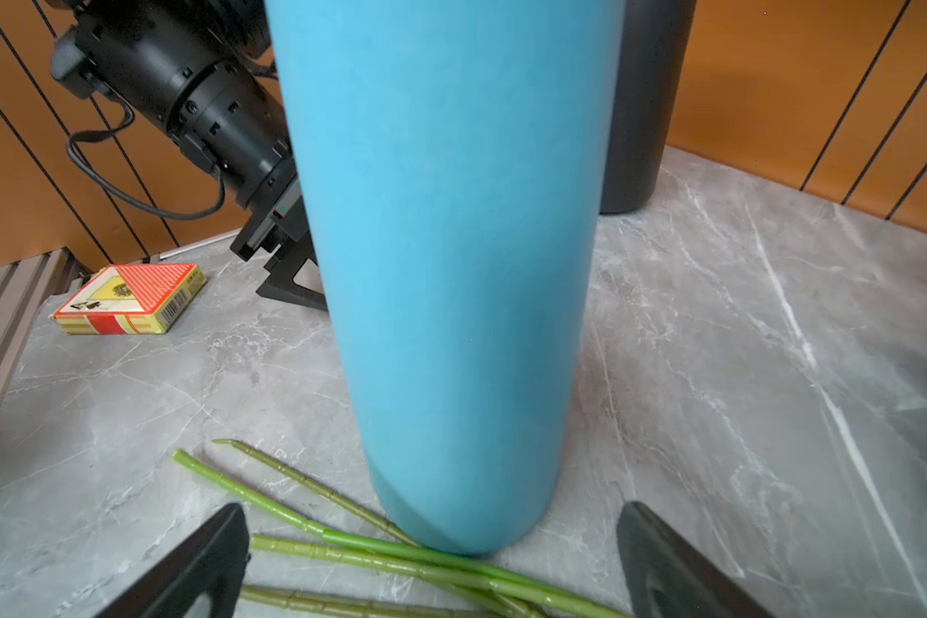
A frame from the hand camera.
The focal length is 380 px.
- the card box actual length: 10 centimeters.
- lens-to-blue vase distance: 9 centimeters.
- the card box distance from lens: 32 centimeters.
